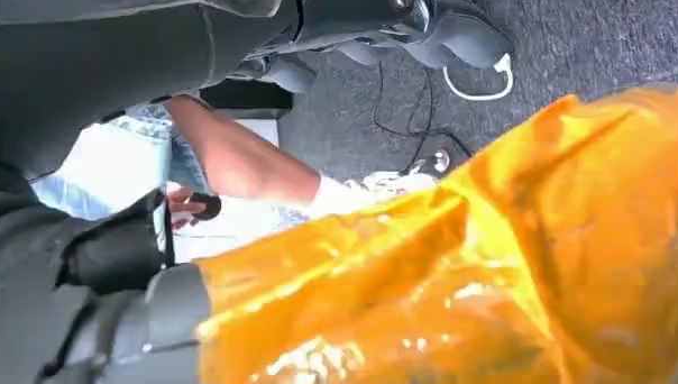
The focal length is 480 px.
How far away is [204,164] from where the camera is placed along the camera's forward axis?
0.55 m

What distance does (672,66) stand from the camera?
1.708 feet

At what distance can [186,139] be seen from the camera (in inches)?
20.91

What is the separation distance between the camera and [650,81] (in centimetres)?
54.3

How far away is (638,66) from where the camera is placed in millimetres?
555

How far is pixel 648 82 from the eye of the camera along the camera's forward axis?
0.55 meters

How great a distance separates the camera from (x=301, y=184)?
64.0 centimetres

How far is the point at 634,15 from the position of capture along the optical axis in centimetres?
55.3
